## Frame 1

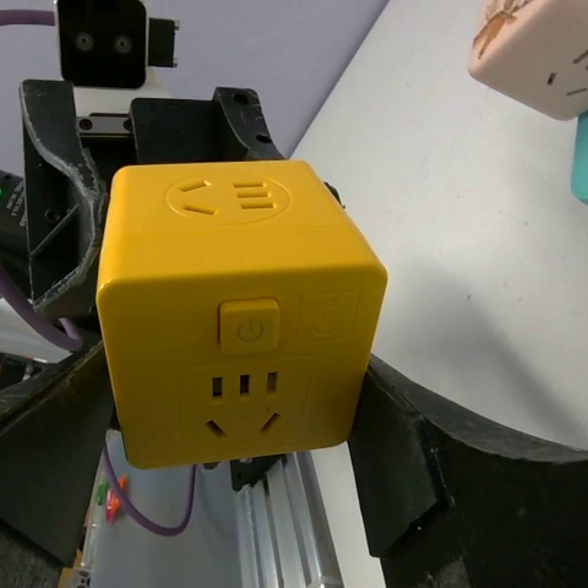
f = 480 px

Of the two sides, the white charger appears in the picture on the right.
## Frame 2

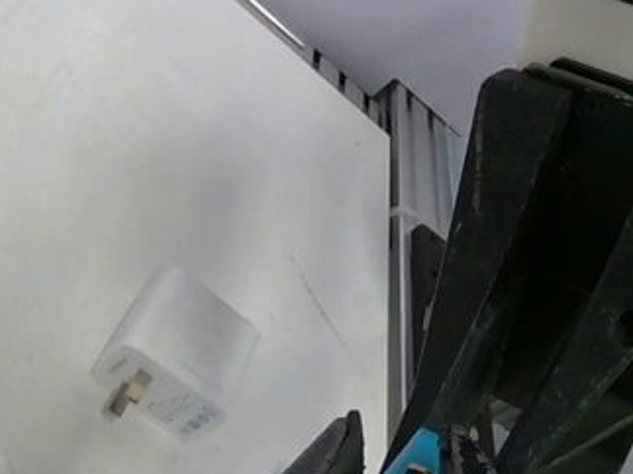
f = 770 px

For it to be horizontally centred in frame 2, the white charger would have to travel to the right.
